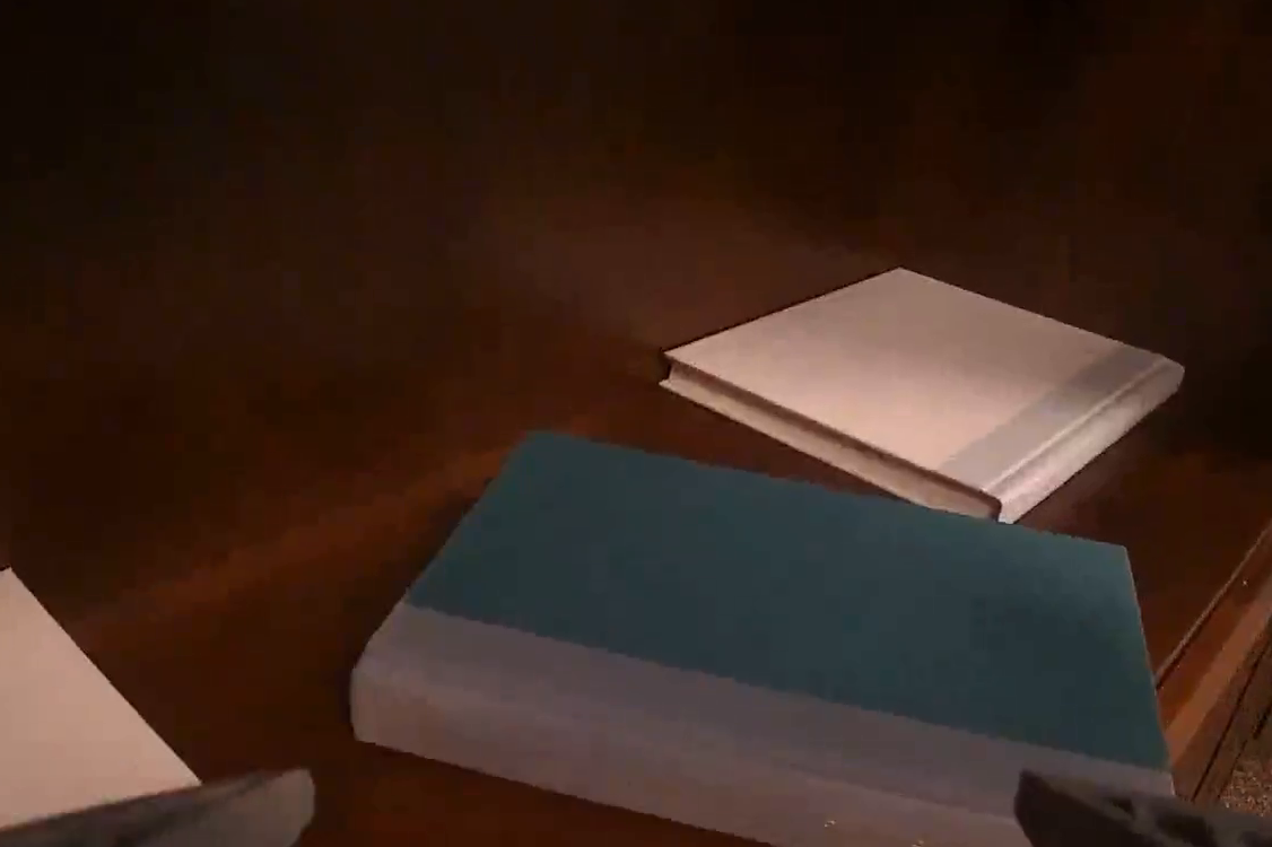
### Would the white book at (x=928, y=390) take up more of the picture if it were relocated to the blue book at (x=817, y=670)'s position?
yes

### Suppose you skip the blue book at (x=817, y=670) except when it is nearer the camera than the white book at (x=928, y=390). Do you skip the blue book at (x=817, y=670)?
no

